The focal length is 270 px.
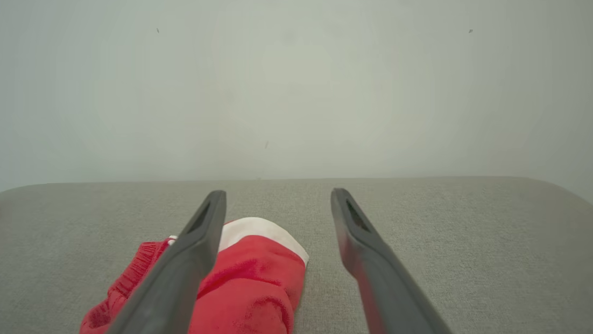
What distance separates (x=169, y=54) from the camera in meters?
0.54

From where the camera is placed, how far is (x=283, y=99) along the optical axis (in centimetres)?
54.9

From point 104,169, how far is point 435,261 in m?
0.76

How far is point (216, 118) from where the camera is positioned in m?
0.58

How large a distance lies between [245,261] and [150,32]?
1.728 feet

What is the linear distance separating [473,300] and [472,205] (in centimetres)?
16.3

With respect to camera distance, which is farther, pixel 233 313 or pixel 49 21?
pixel 49 21

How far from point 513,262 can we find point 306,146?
41.0 centimetres

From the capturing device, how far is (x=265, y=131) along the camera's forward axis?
0.58 m

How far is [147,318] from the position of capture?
0.06 m

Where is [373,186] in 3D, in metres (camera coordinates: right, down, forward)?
(0.116, 0.030, 0.403)

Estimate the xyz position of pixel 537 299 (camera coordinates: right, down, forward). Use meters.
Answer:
(0.208, 0.113, 0.214)

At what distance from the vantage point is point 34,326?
0.678 feet

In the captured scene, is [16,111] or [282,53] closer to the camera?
[282,53]

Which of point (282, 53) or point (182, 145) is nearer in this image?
point (282, 53)

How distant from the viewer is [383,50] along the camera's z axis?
0.50 meters

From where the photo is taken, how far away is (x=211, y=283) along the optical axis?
198mm
